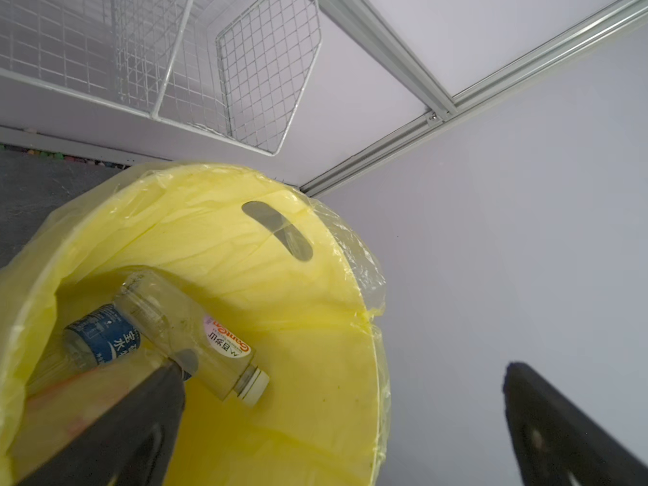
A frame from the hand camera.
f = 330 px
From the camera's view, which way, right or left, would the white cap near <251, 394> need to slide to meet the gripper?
right

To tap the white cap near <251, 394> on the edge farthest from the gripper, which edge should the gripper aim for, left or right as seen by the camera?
left

